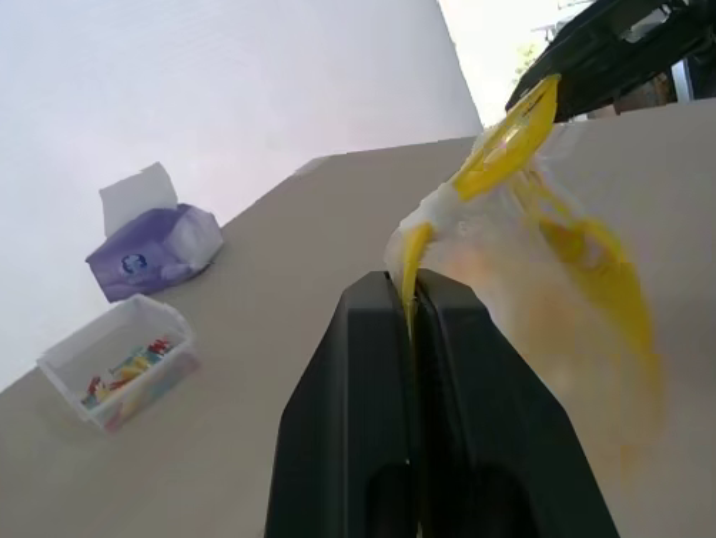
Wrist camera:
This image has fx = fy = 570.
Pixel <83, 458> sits 16 inches from the camera.
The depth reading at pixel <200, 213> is 26 inches.
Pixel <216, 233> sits 27 inches from the camera.
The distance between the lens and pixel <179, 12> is 34 inches.
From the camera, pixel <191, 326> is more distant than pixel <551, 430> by 19 inches.
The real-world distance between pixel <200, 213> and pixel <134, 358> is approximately 9 inches.
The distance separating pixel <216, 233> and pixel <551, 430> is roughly 26 inches.
